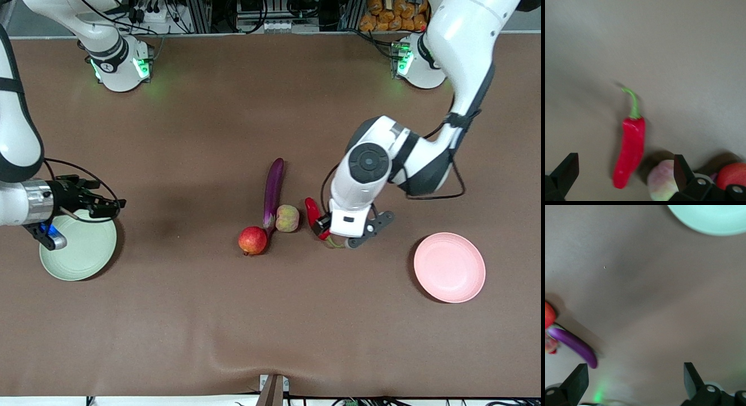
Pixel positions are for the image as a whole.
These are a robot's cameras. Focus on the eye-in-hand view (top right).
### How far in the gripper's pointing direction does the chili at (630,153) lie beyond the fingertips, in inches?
3 in

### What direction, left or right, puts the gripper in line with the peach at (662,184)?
right

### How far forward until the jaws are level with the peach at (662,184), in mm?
63 mm

